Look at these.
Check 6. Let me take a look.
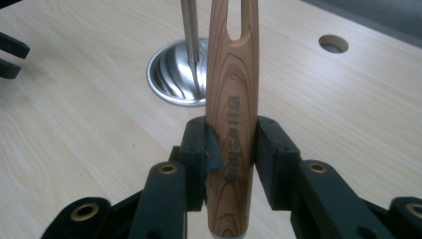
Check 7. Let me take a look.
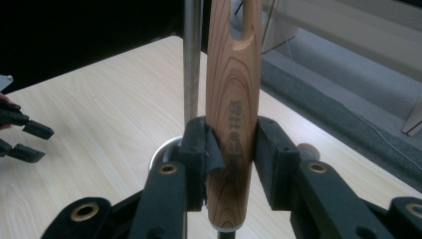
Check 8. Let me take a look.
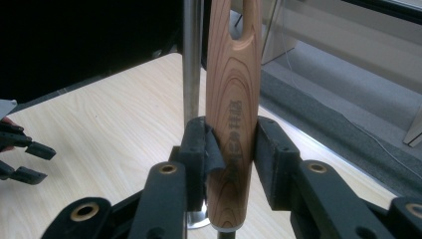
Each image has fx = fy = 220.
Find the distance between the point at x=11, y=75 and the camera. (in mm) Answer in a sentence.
The picture puts the point at x=11, y=75 at a depth of 1007mm.
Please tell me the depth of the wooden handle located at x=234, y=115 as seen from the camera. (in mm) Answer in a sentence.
Looking through the camera, the wooden handle located at x=234, y=115 is about 89mm away.
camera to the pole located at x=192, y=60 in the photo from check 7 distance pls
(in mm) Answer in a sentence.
The depth of the pole located at x=192, y=60 in the photo from check 7 is 250mm.
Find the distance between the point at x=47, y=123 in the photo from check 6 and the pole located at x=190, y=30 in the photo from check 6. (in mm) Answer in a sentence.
Measured in 3D, the distance from the point at x=47, y=123 in the photo from check 6 to the pole located at x=190, y=30 in the photo from check 6 is 232mm.
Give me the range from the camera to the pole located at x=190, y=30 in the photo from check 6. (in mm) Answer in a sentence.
The camera depth at the pole located at x=190, y=30 in the photo from check 6 is 282mm.
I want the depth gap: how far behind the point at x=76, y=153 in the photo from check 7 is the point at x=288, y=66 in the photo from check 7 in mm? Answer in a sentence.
Measured from the camera, the point at x=288, y=66 in the photo from check 7 sits behind the point at x=76, y=153 in the photo from check 7 by 1501mm.
